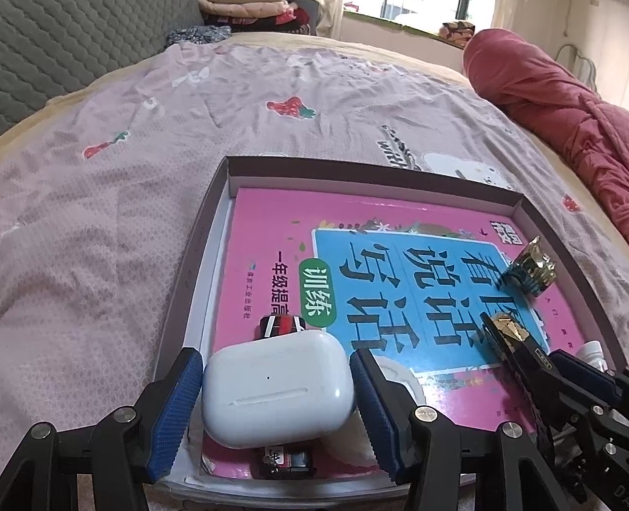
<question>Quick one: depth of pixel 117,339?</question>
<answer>roughly 0.136 m</answer>
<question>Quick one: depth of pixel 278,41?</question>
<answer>roughly 1.067 m</answer>
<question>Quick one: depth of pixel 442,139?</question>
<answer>roughly 0.435 m</answer>
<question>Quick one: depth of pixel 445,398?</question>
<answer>roughly 0.138 m</answer>
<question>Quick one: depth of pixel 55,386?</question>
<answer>roughly 0.103 m</answer>
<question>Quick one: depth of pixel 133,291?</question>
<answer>roughly 0.159 m</answer>
